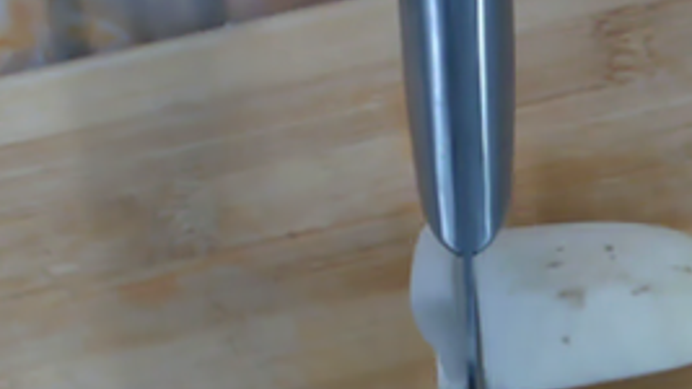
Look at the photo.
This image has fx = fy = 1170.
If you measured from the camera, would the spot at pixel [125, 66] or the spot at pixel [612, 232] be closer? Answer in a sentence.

Of the spot at pixel [612, 232] and the spot at pixel [125, 66], the one nearer the lens is the spot at pixel [612, 232].

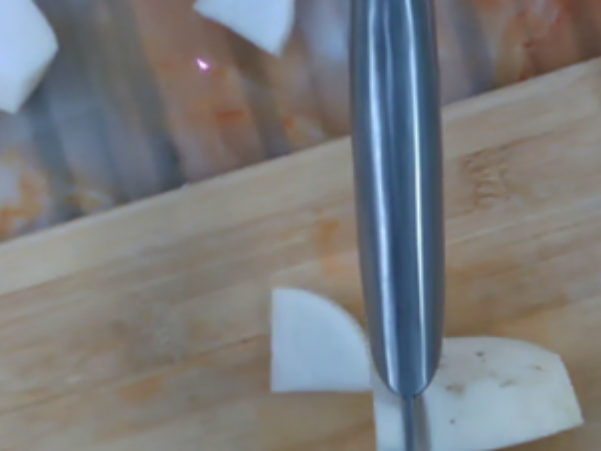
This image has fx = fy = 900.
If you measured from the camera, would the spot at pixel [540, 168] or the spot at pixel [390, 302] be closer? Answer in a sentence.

Of the spot at pixel [390, 302] and the spot at pixel [540, 168], the one nearer the lens is the spot at pixel [390, 302].

